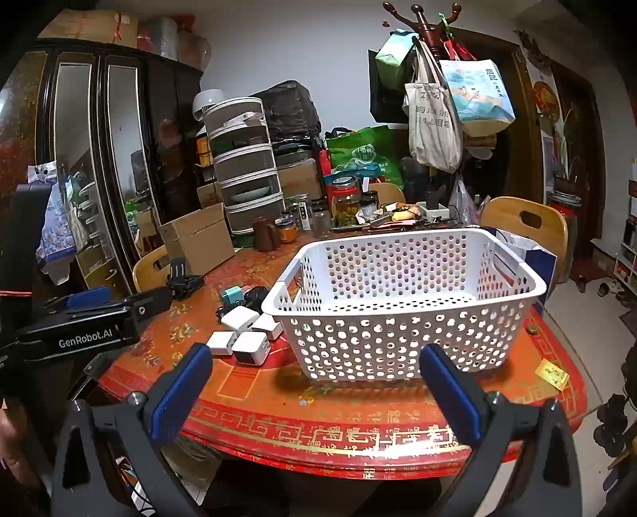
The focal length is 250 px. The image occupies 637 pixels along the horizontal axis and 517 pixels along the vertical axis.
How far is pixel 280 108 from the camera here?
43.89 inches

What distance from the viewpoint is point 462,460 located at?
0.156 metres

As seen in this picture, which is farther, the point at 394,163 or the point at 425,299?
the point at 394,163

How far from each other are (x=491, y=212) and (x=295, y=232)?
736 mm

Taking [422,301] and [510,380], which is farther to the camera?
[422,301]

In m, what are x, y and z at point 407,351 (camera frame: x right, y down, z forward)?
(0.090, 0.078, 0.224)

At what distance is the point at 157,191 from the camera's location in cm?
102.9

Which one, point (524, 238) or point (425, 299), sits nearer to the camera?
point (425, 299)

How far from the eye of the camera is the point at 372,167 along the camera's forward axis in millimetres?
1210

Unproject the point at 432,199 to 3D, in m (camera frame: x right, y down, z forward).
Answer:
(0.430, -0.276, 0.804)

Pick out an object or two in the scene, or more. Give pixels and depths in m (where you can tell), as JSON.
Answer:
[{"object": "small yellow packet", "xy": [552, 376]}, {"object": "light-blue plug", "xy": [232, 296], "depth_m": 0.490}, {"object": "white perforated basket", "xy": [402, 306]}]

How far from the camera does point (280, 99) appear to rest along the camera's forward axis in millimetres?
1088

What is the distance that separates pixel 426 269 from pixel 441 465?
0.300 metres

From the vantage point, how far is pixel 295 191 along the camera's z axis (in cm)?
125.8

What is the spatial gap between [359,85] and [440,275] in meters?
1.535

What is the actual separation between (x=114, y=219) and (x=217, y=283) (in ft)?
2.099

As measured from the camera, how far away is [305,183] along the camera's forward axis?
123.3cm

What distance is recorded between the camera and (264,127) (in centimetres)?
80.5
